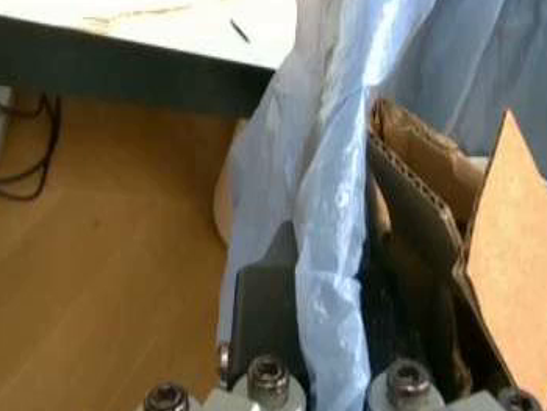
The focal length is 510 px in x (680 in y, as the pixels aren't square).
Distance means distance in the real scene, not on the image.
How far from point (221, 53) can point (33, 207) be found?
0.861 meters

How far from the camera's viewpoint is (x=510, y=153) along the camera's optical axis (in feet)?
0.307

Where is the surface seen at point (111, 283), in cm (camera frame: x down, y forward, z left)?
(11.1, 94.7, 30.7)

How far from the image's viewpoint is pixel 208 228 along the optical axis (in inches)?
42.70

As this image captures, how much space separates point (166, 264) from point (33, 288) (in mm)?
247

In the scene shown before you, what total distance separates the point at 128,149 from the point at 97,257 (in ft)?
0.679

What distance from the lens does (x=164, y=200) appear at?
41.97 inches

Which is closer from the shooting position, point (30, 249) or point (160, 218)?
point (30, 249)

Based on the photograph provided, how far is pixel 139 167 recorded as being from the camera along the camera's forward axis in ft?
3.520

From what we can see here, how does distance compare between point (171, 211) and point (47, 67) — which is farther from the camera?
point (171, 211)

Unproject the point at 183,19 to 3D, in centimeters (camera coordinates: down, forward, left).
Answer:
(-5.2, 19.4, 3.4)

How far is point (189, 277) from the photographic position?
1.020 metres

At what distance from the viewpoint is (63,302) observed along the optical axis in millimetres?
895

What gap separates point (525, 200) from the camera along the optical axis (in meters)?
0.093

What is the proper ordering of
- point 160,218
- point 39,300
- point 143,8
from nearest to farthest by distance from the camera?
point 143,8, point 39,300, point 160,218

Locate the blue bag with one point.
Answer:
(339, 344)

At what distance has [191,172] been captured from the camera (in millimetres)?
1122

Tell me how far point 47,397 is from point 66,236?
23.2cm
